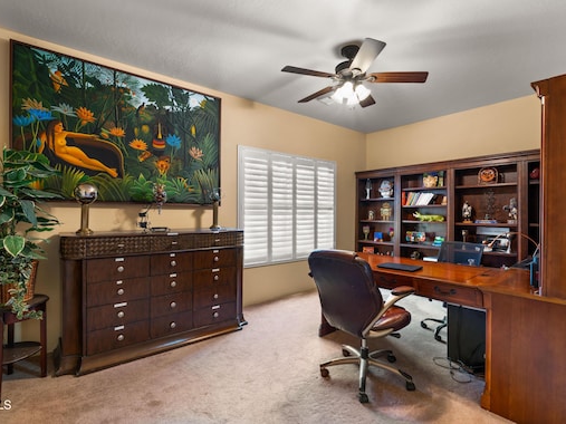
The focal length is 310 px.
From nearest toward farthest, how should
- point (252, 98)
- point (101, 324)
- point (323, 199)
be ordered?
point (101, 324) → point (252, 98) → point (323, 199)

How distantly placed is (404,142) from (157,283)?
13.9ft

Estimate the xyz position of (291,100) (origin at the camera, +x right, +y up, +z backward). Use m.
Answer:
(0.13, 1.48, -4.09)

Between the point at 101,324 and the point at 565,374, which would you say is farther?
the point at 101,324

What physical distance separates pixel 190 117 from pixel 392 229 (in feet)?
11.8

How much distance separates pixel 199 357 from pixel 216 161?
2.17 metres

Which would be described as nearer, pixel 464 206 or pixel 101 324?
pixel 101 324

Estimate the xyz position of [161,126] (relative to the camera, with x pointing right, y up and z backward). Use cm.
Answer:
(-131, 92, -340)

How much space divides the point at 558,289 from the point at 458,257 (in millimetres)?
1671

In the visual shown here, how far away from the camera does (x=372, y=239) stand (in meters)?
5.41

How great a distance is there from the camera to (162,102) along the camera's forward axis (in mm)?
3405

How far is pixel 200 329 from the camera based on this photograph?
121 inches

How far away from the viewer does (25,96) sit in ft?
8.88

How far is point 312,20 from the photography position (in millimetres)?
2372

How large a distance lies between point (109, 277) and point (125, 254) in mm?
209

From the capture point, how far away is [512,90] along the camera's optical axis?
11.6 feet

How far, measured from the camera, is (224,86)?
367 cm

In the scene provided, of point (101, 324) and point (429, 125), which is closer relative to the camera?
point (101, 324)

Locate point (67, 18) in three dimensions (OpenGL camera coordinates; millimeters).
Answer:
(-1670, 1508, -2479)

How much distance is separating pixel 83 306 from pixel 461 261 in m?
3.61

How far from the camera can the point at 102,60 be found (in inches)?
121

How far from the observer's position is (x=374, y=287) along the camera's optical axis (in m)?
1.96

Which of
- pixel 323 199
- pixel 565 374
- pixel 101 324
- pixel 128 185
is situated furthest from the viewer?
pixel 323 199
